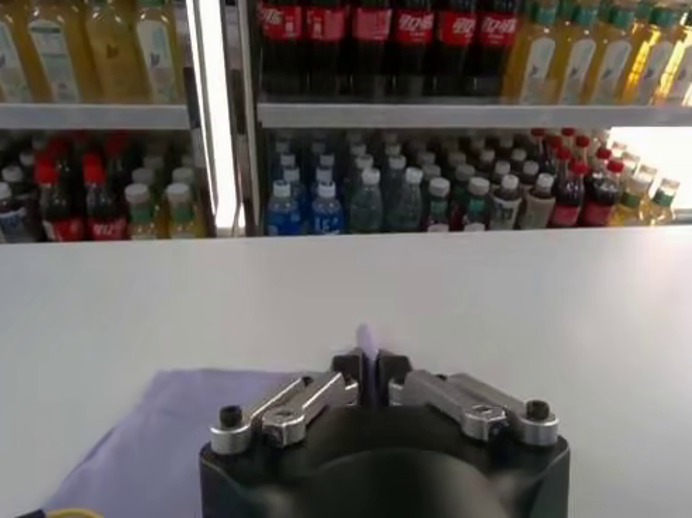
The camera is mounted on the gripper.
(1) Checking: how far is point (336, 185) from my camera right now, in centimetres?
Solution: 89.1 cm
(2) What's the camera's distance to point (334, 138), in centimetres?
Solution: 94.5 cm
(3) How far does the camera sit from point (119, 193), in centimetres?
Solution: 83.0 cm
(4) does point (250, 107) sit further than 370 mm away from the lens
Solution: yes
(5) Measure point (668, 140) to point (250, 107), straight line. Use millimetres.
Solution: 919 mm
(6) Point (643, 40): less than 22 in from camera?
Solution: no
